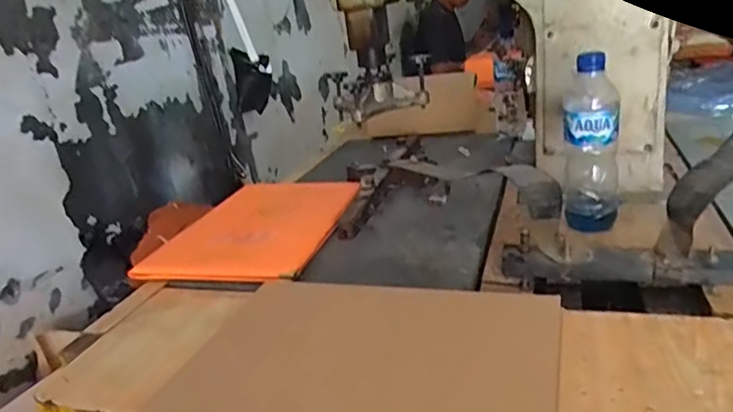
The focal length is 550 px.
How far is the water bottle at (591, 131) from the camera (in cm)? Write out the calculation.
Edges: (591, 51), (591, 233)
Real span ≈ 22.9 cm
Span in pixels = 233 − 51 = 182 px
Depth = focal length × real span / span in pixels = 550 × 22.9 / 182 = 69.2 cm
